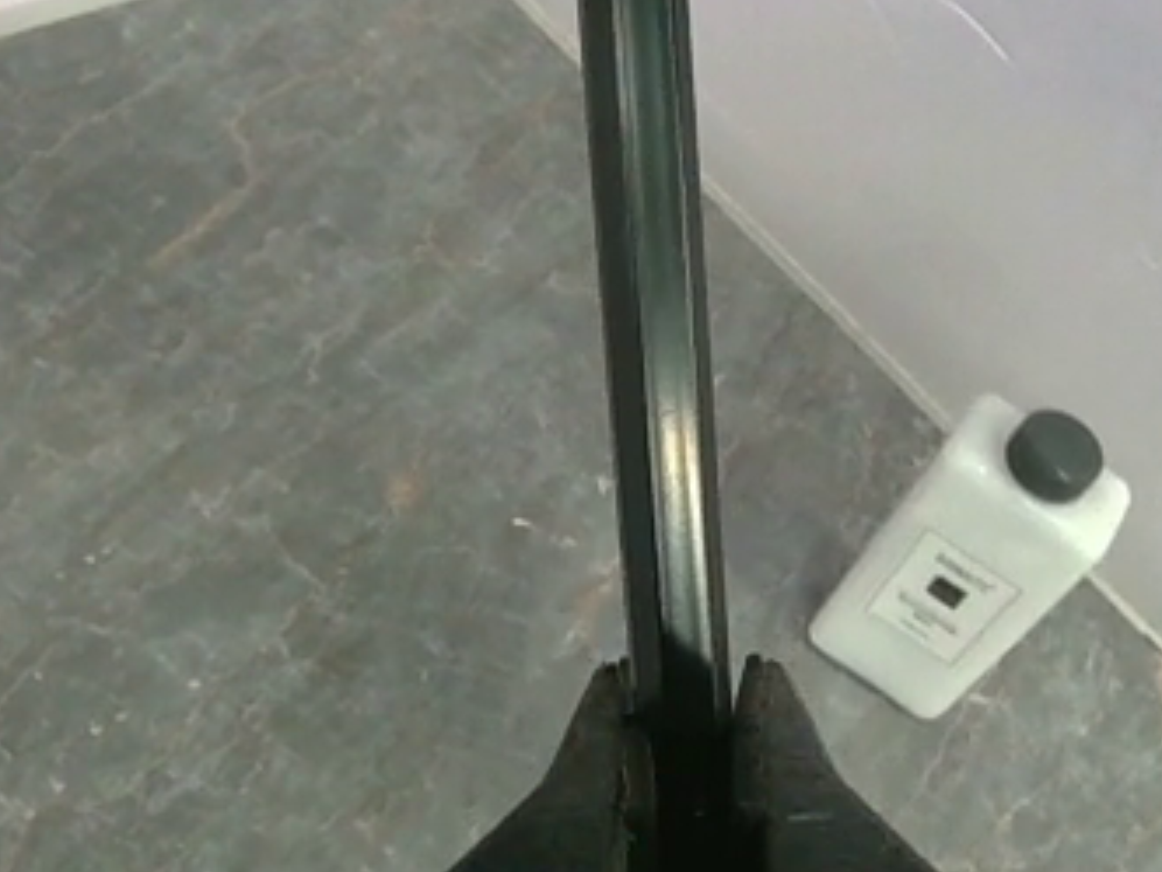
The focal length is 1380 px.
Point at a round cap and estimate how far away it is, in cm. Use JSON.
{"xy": [1058, 460], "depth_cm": 51.5}
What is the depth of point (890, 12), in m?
0.70
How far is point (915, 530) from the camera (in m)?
0.56
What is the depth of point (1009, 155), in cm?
68.9
